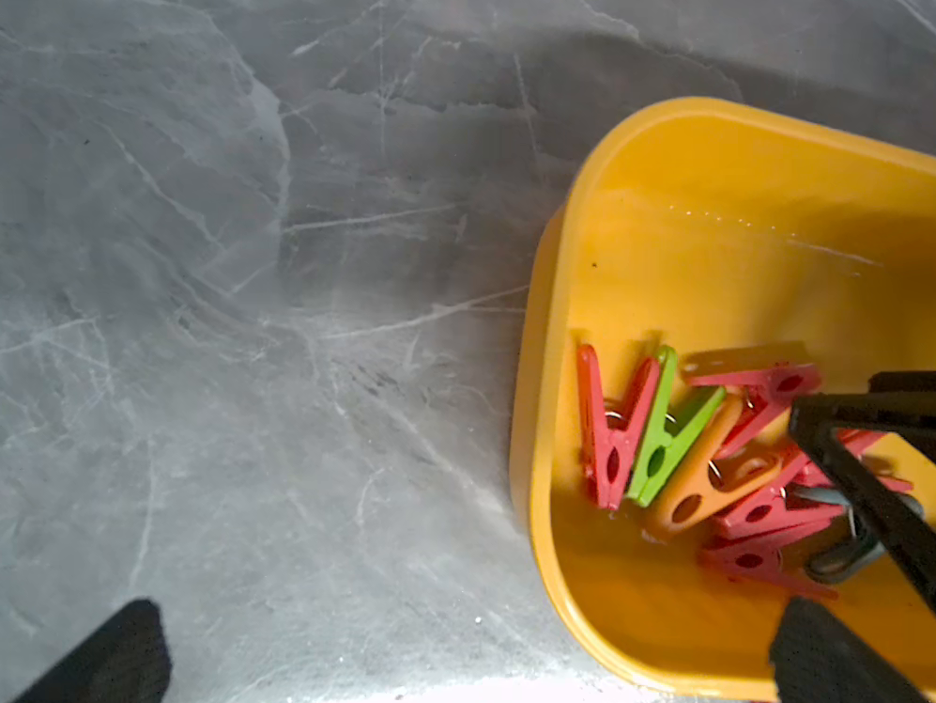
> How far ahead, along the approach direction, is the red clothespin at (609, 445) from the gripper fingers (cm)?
It's 11.8 centimeters.
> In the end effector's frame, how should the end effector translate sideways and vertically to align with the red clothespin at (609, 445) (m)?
The sideways and vertical offset from the gripper's axis to the red clothespin at (609, 445) is 0.046 meters to the right and 0.069 meters down.
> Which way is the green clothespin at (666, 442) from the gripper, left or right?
Right for the green clothespin at (666, 442).
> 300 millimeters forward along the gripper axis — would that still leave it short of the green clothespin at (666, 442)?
no
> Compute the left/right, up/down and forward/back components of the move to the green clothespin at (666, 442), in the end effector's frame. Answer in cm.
Go 6.9 centimeters to the right, 7.2 centimeters down and 12.3 centimeters forward.
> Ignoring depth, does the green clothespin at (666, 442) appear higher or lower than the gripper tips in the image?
The green clothespin at (666, 442) is higher in the image.
